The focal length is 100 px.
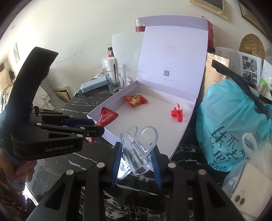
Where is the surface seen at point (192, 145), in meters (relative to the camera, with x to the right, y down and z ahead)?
(0.141, 0.069, 0.226)

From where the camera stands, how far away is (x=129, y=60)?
375 mm

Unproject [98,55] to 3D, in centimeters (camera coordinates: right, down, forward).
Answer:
(-24.7, -41.8, 58.7)

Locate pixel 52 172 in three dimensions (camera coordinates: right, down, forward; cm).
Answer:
(-23.2, 15.2, 19.4)

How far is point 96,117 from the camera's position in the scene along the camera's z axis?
284mm

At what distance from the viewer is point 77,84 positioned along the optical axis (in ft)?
2.641

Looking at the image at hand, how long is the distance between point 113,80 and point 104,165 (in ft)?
1.117

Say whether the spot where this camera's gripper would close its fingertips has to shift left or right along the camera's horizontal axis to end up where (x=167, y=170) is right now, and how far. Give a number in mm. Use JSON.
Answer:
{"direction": "right", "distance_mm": 24}

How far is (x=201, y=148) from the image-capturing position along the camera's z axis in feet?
0.664

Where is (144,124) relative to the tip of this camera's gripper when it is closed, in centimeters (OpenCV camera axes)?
(2.4, -1.7, 15.8)

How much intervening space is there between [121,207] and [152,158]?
5.85 inches

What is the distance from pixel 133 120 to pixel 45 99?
0.948 m

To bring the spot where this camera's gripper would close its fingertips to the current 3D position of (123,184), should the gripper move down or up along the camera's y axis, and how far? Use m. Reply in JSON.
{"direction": "down", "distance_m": 0.101}

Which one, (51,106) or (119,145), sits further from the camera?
(51,106)

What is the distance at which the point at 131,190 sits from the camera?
0.172 meters

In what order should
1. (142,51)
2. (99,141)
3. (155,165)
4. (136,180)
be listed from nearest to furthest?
(155,165)
(136,180)
(99,141)
(142,51)

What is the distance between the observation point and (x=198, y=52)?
0.711 feet

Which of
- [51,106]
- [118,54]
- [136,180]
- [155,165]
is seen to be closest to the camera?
[155,165]

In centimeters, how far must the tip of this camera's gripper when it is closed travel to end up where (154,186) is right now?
11.6

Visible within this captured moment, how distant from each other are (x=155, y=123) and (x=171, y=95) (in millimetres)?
112

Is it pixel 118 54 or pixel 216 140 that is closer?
pixel 216 140

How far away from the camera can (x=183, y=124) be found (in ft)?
0.891

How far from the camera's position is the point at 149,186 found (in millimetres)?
175

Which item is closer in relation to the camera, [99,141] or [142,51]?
[99,141]

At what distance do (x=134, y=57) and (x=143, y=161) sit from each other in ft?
1.224

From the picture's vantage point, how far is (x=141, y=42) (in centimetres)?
31.2

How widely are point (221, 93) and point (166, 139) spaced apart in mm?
166
